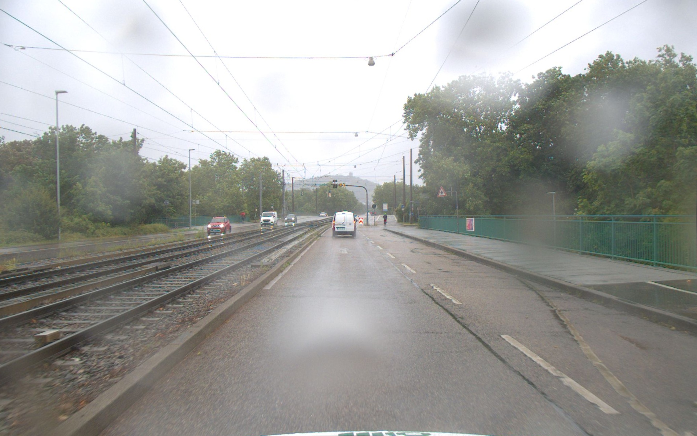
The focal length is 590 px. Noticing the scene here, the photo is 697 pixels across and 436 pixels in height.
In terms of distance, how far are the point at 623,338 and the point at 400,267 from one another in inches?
420

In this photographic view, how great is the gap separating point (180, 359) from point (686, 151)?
16936 mm

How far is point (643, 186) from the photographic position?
65.8 feet

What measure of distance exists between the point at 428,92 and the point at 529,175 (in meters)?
13.9

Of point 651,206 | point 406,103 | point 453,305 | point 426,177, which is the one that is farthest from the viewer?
point 406,103

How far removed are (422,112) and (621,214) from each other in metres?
47.5

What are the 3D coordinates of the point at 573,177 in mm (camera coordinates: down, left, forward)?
(-3705, -23261, 62222)

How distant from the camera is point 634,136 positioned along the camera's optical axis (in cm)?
1999

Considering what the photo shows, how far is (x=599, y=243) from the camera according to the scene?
19278mm

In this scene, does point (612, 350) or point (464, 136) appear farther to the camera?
point (464, 136)

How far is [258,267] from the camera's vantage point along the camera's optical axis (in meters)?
16.7

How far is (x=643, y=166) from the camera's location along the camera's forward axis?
20.1 metres

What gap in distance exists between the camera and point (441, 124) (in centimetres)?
6533

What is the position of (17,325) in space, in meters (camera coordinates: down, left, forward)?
(1.50, 4.78, 8.32)

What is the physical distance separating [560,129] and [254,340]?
207 ft

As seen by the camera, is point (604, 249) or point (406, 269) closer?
point (406, 269)

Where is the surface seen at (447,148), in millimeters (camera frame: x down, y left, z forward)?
(-6964, -10416, 65229)

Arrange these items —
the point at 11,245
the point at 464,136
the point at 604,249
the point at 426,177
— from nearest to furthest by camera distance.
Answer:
the point at 604,249, the point at 11,245, the point at 426,177, the point at 464,136

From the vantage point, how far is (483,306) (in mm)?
10356

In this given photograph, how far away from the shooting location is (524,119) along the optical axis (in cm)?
6550

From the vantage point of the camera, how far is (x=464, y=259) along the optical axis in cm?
2123

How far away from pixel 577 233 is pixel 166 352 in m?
18.0

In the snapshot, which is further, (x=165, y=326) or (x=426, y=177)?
(x=426, y=177)
